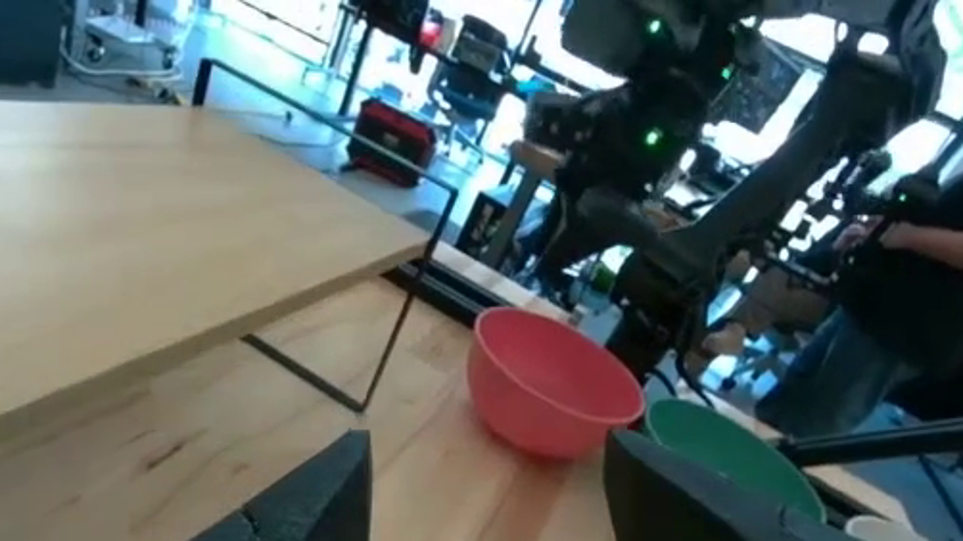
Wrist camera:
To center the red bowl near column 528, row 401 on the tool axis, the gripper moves 6.0 centimeters right and 13.9 centimeters down.
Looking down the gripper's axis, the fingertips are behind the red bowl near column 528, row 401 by 33.2 centimeters.
